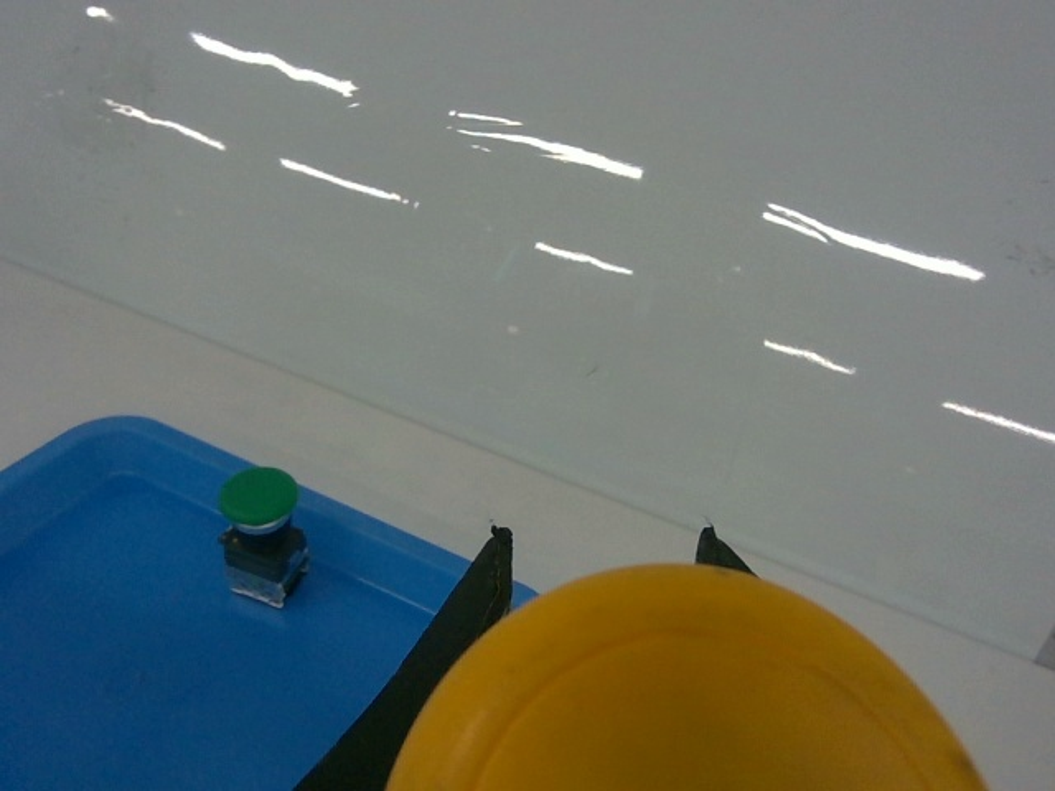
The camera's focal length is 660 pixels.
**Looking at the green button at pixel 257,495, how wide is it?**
To fit around the green button at pixel 257,495, the fingers should spread 3.7 cm.

